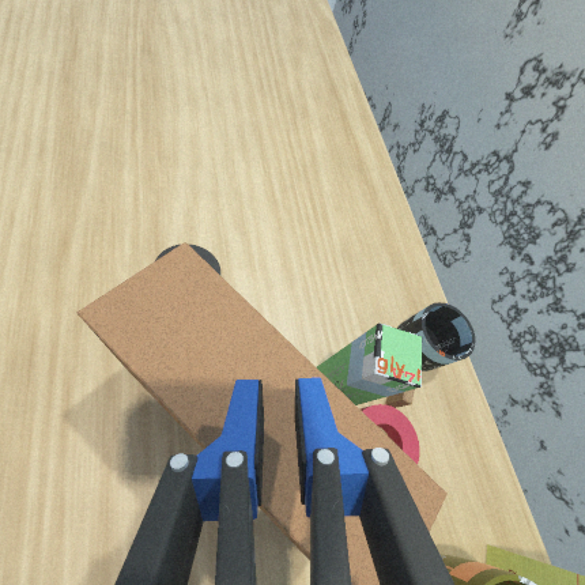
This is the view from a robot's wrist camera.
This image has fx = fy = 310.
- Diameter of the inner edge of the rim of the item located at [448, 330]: 5.1 cm
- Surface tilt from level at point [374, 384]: 90 degrees
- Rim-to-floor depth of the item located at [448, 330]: 4.3 cm
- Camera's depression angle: 58 degrees
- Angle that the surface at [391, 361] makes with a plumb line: 90 degrees
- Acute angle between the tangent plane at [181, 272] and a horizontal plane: 0 degrees
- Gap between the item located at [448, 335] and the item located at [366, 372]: 6.9 cm
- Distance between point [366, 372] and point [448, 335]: 18.8 cm
